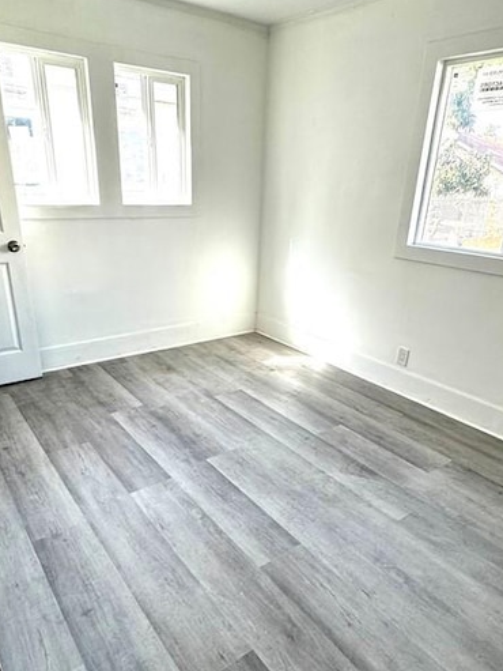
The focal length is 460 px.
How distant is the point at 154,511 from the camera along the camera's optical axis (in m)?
2.03

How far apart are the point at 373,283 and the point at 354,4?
5.88ft

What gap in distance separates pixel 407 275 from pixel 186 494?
2068 millimetres

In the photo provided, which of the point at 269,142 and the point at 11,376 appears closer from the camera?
the point at 11,376

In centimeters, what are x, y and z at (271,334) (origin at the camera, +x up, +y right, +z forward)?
(-2, 18, 444)

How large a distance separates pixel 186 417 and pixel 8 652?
162 centimetres

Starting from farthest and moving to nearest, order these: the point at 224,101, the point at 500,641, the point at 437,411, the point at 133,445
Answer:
the point at 224,101
the point at 437,411
the point at 133,445
the point at 500,641

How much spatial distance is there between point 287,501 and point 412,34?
2.83 m

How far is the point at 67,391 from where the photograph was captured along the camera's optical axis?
10.3 ft

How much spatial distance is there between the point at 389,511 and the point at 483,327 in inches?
52.9

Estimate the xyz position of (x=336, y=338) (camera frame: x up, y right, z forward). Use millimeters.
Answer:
(-49, 680, 3767)

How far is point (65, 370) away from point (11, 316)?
0.56 metres

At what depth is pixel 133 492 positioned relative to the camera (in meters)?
2.15

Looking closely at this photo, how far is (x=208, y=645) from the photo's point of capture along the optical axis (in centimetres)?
142

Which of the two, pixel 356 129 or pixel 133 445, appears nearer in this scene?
pixel 133 445

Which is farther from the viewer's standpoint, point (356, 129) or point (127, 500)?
point (356, 129)

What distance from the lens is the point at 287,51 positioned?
3816 mm

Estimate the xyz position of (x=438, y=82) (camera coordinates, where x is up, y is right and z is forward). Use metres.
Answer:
(1.46, 1.10, 2.92)

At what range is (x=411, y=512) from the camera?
2.10 metres

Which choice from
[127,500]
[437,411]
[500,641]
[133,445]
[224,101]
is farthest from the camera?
[224,101]

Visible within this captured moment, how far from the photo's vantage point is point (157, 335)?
13.0ft

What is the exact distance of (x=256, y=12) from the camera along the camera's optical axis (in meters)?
3.60

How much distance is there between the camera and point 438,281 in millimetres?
3022
